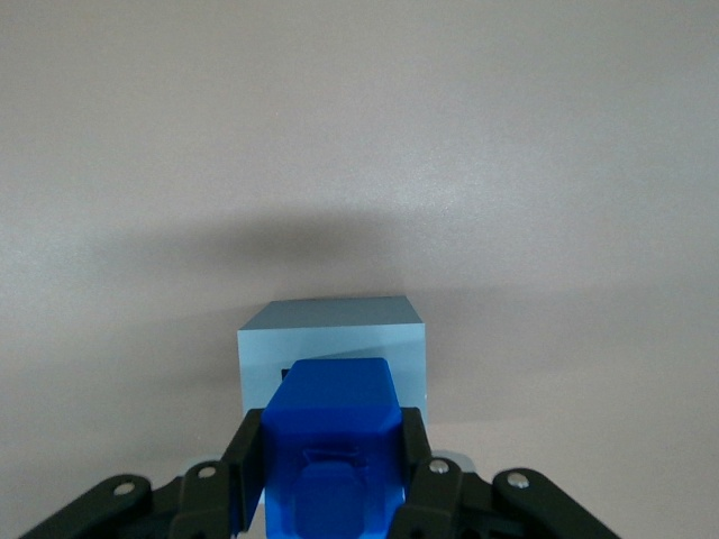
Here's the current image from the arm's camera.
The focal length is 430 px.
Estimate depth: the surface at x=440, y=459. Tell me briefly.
Approximately 108 millimetres.
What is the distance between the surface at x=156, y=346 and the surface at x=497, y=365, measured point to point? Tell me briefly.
The distance is about 230 millimetres.
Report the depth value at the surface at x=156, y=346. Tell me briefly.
The surface at x=156, y=346 sits about 289 millimetres away.
